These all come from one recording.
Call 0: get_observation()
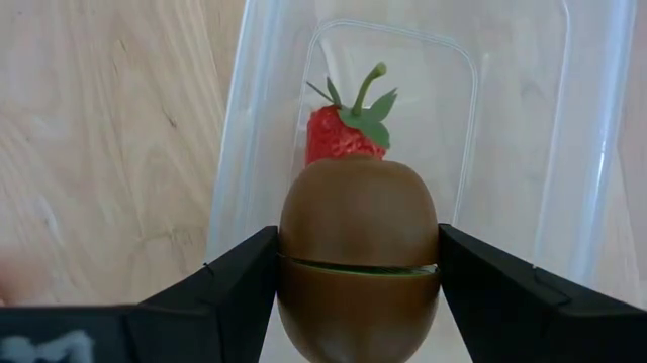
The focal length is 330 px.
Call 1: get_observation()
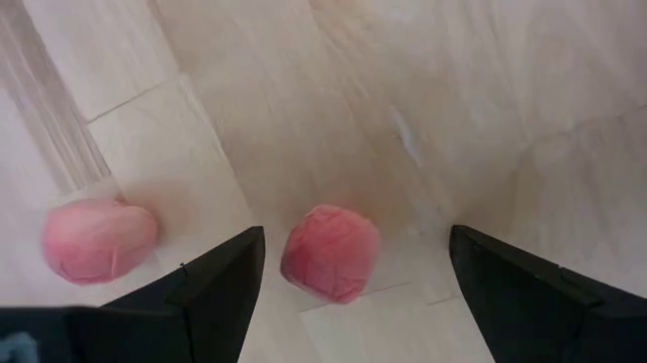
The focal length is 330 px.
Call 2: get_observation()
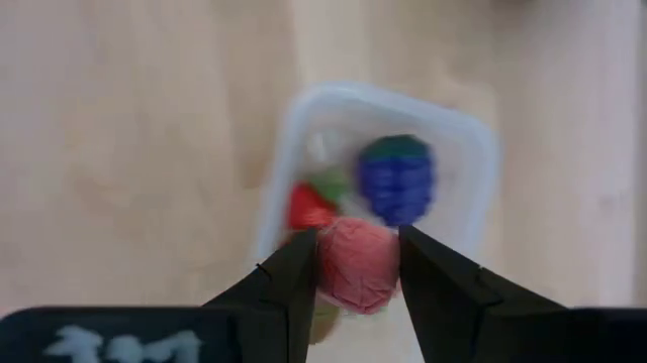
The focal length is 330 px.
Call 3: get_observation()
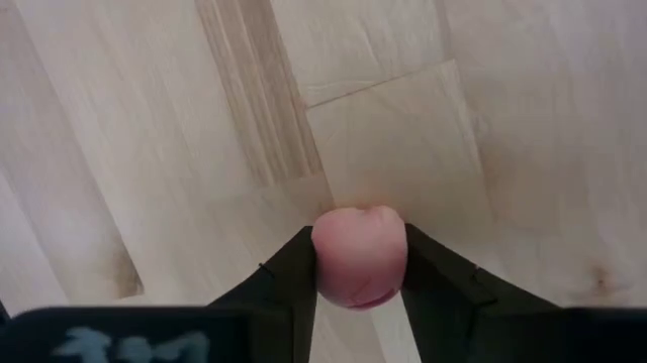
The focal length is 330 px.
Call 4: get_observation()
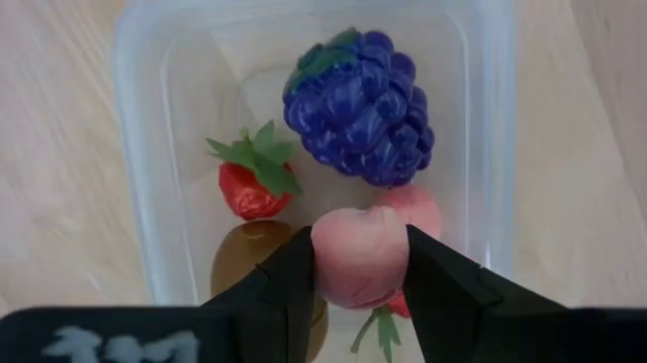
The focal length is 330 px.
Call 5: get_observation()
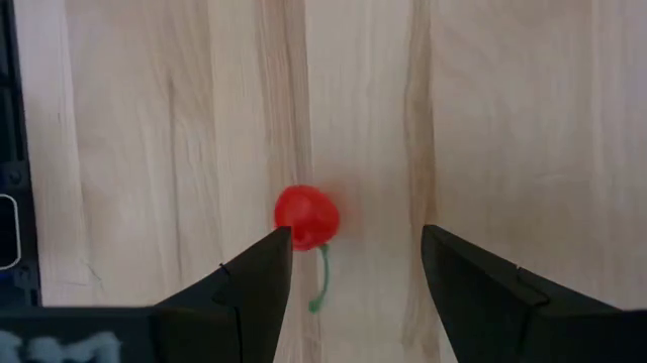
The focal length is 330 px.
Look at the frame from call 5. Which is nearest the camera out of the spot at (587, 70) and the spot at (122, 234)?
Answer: spot at (587, 70)
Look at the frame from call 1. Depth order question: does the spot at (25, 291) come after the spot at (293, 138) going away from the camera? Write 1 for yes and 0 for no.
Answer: 1
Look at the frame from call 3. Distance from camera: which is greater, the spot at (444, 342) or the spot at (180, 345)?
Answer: spot at (444, 342)
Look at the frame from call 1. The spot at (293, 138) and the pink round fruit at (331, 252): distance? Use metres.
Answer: 0.041
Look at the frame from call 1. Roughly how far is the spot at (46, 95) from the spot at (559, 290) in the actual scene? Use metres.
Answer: 0.173
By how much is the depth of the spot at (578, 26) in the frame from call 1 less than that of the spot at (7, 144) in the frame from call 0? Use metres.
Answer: 0.042
